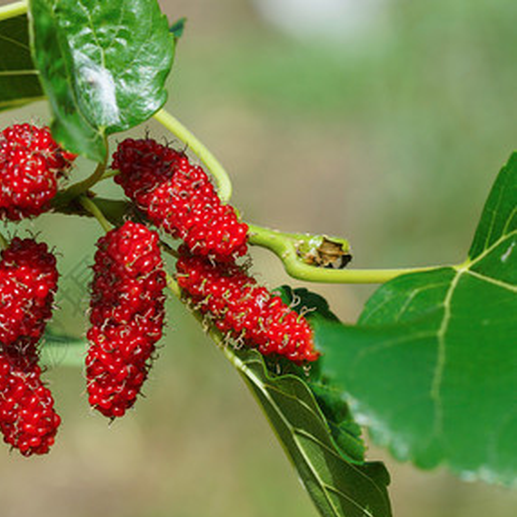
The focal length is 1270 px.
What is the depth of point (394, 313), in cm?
15.6
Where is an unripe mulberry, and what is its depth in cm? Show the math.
Position in the image: (13, 346)
Endpoints: (13, 239), (20, 452)
Size in pixels = √((20 - 13)² + (452 - 239)²) = 213 px
True size ≈ 2.7 cm
Distance from the camera = focal length · true size / size in pixels = 1270 · 2.7 / 213 = 16.1 cm
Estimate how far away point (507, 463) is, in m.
0.140
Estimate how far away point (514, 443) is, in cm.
14.0
